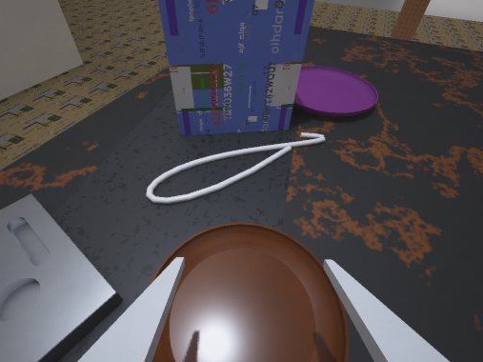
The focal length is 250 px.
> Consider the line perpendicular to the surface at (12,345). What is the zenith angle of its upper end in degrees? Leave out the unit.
0
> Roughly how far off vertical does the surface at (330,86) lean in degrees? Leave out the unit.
90
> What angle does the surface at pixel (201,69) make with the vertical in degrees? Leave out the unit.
0
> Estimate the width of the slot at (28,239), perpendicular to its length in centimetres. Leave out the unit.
1.3
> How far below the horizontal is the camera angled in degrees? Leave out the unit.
46
